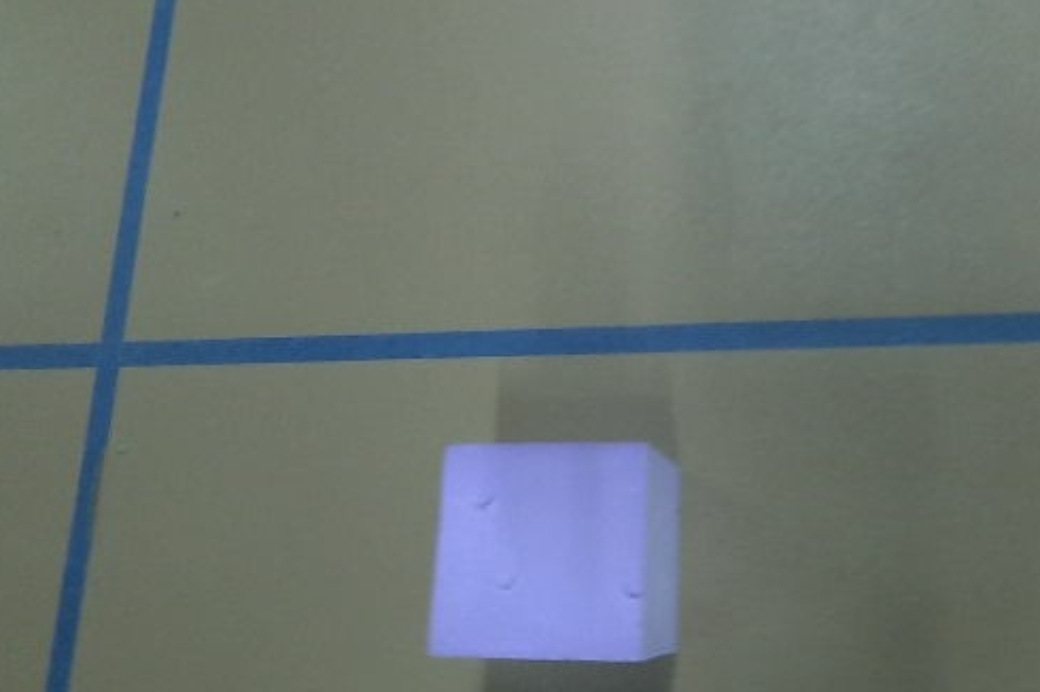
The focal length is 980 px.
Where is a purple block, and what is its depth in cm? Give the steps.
Location: (559, 533)
Endpoints: (437, 549), (675, 553)
Size in pixels = sqrt((675 - 437)^2 + (553 - 549)^2) = 238 px
Physical size: about 7.3 cm
Depth = focal length * physical size / size in pixels = 980 * 7.3 / 238 = 30.1 cm
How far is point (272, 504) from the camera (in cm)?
36.0
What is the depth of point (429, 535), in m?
0.347
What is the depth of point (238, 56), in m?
0.407
